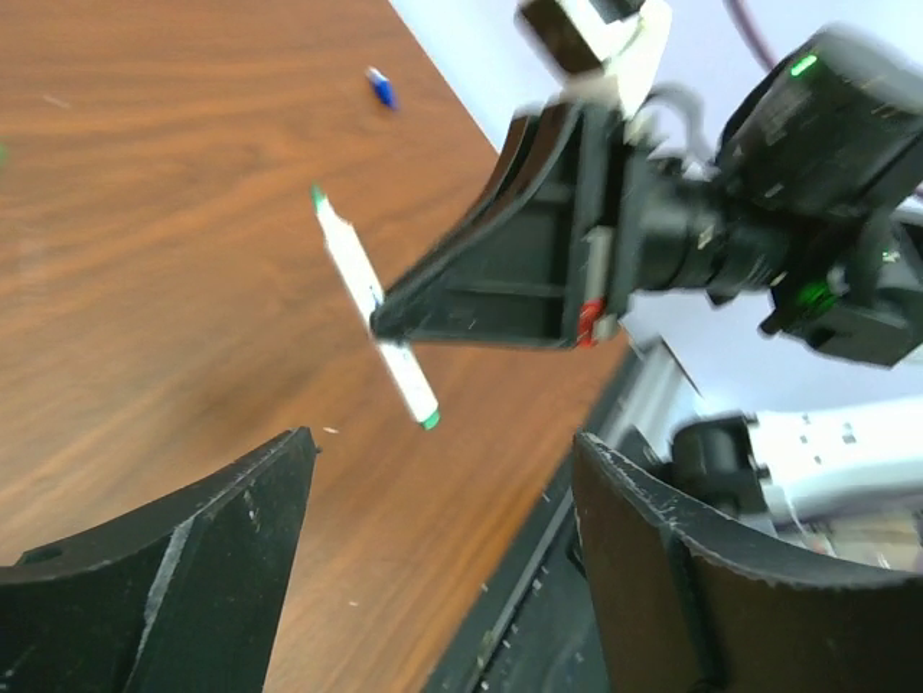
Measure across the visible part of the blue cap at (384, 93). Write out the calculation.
Real size ≈ 4.6 cm
Opposite edges: (372, 68), (392, 108)
Size in the image = √((392 − 372)² + (108 − 68)²) = 45 px
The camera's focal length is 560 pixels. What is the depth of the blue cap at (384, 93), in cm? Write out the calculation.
Distance = focal length × real size ÷ size in the image = 560 × 4.6 ÷ 45 = 57.2 cm
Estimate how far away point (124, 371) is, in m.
0.31
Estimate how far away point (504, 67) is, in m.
0.72
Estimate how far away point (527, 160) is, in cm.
22.8
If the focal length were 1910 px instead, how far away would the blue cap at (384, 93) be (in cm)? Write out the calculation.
Distance = focal length × real size ÷ size in the image = 1910 × 4.6 ÷ 45 = 195.2 cm
